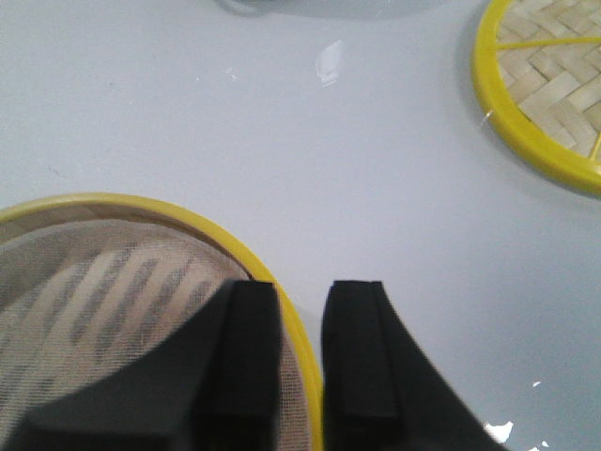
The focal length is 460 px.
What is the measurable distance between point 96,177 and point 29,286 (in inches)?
5.70

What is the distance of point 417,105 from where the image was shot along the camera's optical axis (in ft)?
1.240

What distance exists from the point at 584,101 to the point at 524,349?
185mm

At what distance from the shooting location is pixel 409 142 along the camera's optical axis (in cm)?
36.5

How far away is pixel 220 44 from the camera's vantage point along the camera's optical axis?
408mm

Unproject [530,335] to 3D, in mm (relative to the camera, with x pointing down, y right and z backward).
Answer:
(87, 152, -307)

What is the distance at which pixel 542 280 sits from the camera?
1.053 feet

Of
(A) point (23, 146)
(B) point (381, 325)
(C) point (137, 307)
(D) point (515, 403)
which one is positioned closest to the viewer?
(B) point (381, 325)

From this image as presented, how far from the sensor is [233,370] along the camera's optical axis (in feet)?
0.265

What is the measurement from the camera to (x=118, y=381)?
7.2cm

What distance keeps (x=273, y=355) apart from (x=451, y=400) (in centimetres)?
3.1

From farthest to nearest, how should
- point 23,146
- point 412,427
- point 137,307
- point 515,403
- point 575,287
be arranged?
1. point 23,146
2. point 575,287
3. point 515,403
4. point 137,307
5. point 412,427

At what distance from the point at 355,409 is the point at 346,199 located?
28.1cm

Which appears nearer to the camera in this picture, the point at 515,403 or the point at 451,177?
the point at 515,403

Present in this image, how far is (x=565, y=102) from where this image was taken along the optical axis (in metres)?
0.341

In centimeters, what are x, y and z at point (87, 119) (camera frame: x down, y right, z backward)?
(-7.0, -17.6, -38.2)

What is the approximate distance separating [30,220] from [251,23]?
0.270 m

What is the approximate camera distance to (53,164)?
36.7 centimetres

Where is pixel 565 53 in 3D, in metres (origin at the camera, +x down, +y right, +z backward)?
(-0.115, 0.201, -0.352)

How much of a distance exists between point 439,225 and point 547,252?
0.077 meters

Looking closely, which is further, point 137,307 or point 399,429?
point 137,307

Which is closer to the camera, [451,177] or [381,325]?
[381,325]

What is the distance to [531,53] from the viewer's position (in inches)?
14.13
